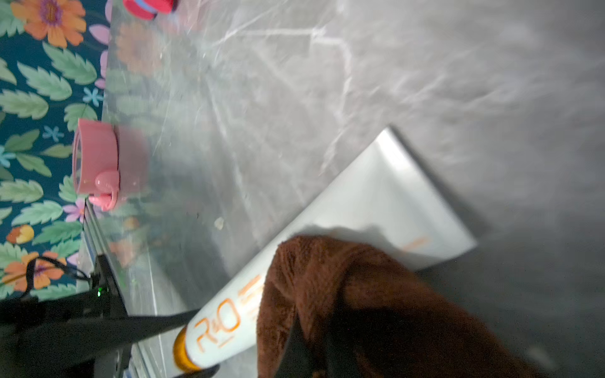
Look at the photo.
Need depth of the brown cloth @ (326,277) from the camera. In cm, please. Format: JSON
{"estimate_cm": 7.7}

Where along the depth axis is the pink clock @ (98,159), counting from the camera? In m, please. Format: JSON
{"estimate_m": 0.344}

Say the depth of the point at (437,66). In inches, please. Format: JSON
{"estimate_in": 3.1}

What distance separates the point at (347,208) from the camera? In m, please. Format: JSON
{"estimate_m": 0.099}

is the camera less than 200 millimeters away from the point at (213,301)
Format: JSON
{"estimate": true}

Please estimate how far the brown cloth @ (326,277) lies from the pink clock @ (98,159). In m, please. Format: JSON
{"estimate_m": 0.446}

